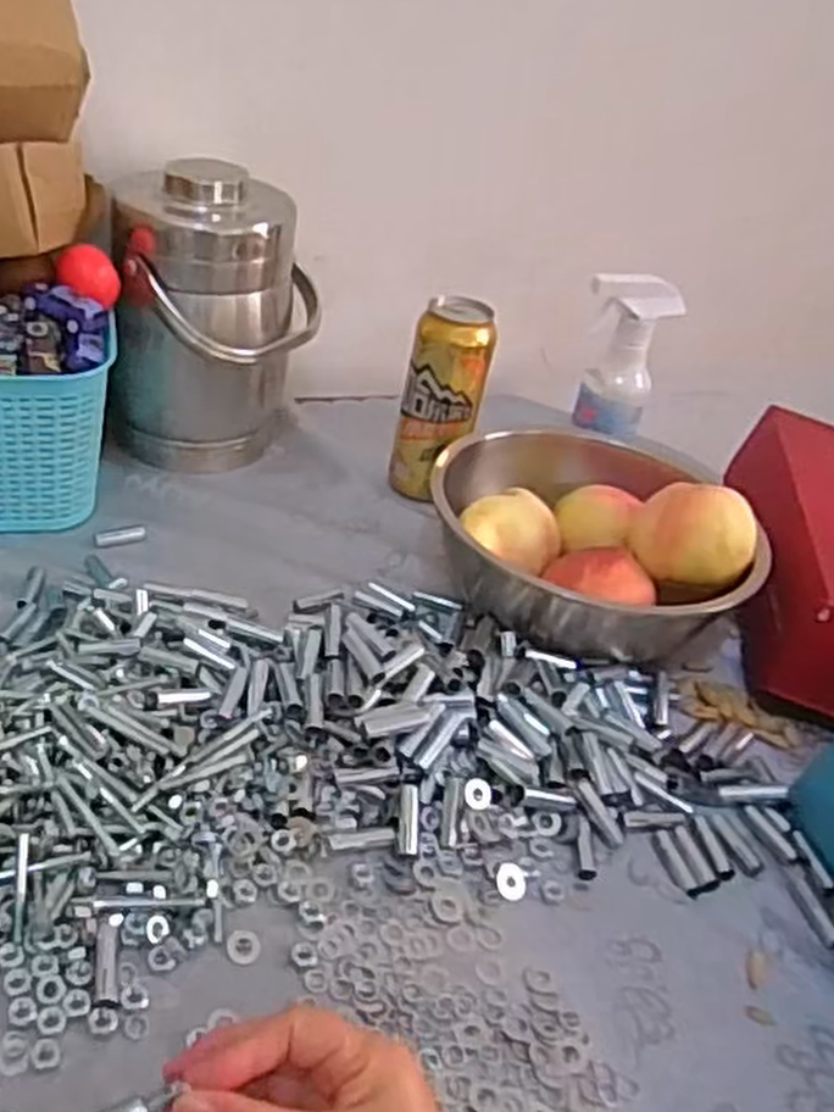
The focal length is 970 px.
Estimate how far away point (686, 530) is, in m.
0.658
